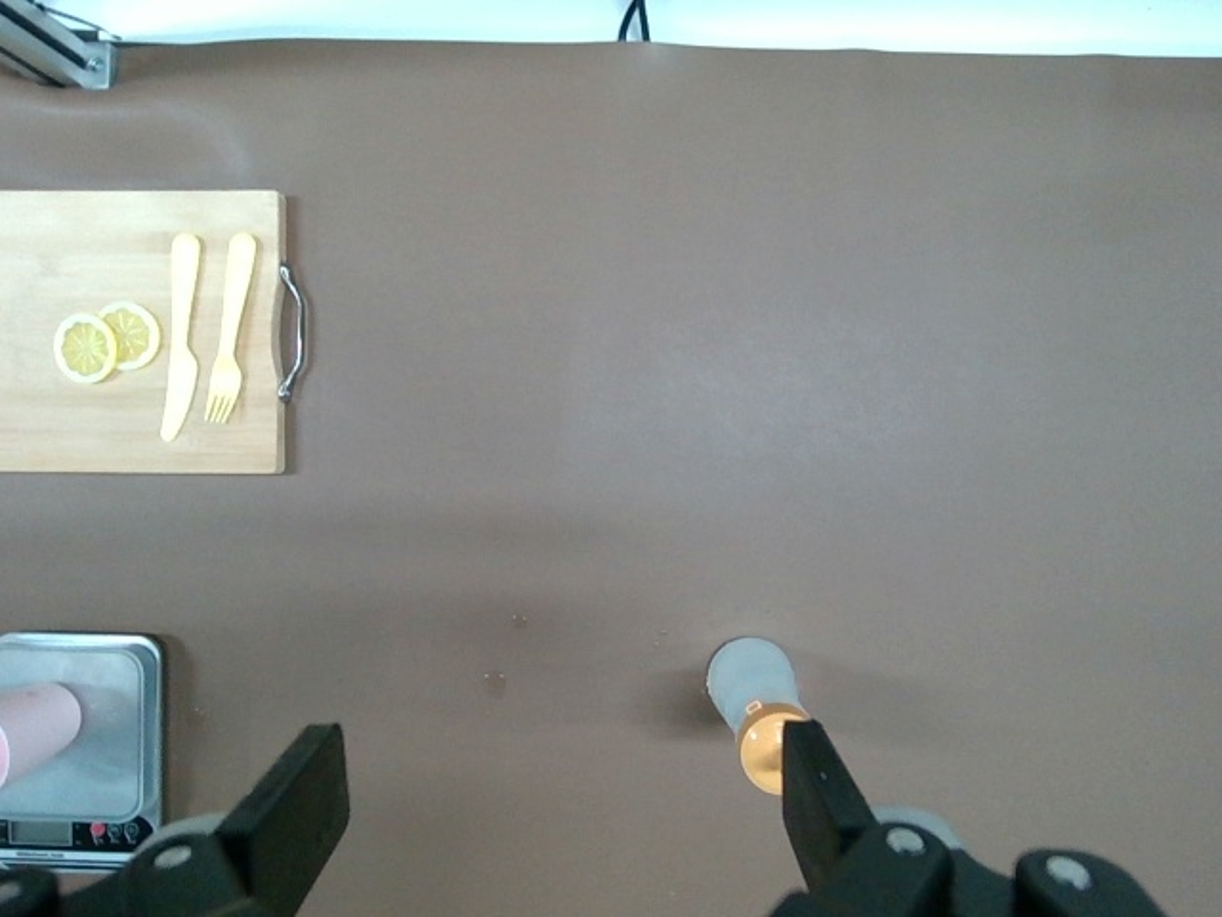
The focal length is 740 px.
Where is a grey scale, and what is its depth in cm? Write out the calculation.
Position in the image: (86, 747)
Edges: (82, 633), (82, 870)
Size in pixels = 870 − 633 = 237 px
Real size ≈ 20.4 cm
Distance = focal length × real size ÷ size in pixels = 740 × 20.4 ÷ 237 = 63.7 cm
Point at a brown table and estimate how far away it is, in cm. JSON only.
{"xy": [764, 287], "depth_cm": 61.2}
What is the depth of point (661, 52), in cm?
61.3
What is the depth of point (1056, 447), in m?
0.601
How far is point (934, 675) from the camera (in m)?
0.611
